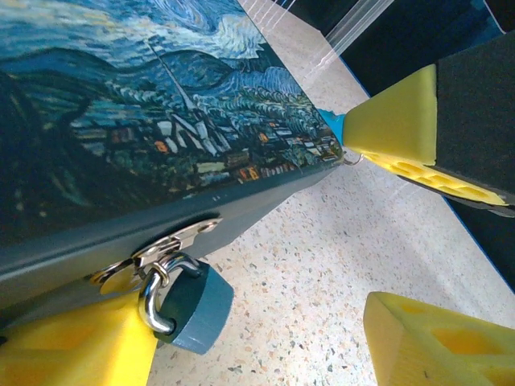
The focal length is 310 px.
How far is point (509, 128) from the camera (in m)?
0.099
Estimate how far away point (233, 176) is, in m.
0.074
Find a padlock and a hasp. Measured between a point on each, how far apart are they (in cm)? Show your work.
Padlock: pixel (183, 304), depth ≈ 8.6 cm
Hasp: pixel (173, 241), depth ≈ 7.0 cm
Gap in the image plane ≈ 2.0 cm
Depth gap = 8.6 − 7.0 = 1.6 cm
Straight-line distance = √(gap in the image plane² + depth gap²) = √(2.0² + 1.6²) = 2.6 cm
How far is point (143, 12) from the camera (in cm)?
8.6
